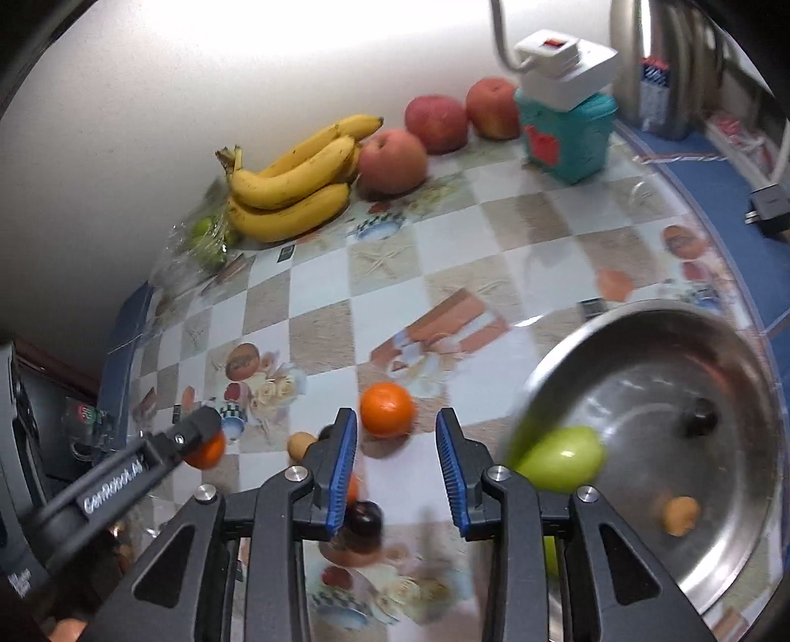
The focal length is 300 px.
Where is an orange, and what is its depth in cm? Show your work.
Position in the image: (388, 411)
Edges: (388, 382), (388, 437)
Size in pixels = 437 - 382 = 55 px
Real size ~ 3.5 cm
Distance = focal length * real size / size in pixels = 300 * 3.5 / 55 = 19.1 cm
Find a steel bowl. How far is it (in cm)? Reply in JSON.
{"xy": [632, 375], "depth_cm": 15.7}
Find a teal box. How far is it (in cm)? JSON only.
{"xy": [569, 143], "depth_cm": 18.8}
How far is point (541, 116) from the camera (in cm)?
18.6
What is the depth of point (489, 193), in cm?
25.4
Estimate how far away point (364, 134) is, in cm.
28.4
